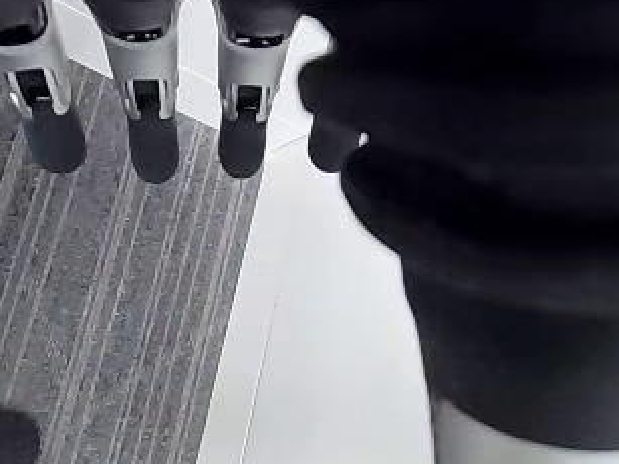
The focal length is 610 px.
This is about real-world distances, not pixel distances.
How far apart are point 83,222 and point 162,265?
0.314 feet

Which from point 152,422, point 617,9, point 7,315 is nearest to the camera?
point 617,9

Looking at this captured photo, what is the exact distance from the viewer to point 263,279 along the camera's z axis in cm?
68.1

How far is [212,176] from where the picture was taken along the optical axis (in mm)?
697

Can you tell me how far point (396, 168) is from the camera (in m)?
0.065

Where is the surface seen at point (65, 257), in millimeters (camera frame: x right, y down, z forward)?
(-240, 24, 587)

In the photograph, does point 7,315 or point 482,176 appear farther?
point 7,315

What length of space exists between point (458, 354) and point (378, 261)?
19.76 inches

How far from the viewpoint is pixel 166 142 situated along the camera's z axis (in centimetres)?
19.2

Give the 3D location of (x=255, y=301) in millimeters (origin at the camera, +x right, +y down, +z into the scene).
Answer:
(-61, 76, 678)

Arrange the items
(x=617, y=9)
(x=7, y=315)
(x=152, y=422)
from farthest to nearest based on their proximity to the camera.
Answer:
(x=152, y=422), (x=7, y=315), (x=617, y=9)

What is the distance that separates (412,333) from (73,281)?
330 millimetres

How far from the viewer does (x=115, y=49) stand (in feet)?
0.500

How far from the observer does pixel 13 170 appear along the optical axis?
56.1 centimetres

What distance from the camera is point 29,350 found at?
56.2 centimetres

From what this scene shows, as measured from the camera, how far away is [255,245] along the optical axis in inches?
27.93

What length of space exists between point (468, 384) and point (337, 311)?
1.720 feet

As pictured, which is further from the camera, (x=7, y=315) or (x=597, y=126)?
(x=7, y=315)

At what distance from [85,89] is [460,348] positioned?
62.0 centimetres

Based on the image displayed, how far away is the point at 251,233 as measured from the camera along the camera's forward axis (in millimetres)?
723

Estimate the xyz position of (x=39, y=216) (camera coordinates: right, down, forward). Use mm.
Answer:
(-260, -15, 574)

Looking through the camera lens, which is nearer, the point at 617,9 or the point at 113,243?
the point at 617,9

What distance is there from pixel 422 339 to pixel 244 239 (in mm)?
653
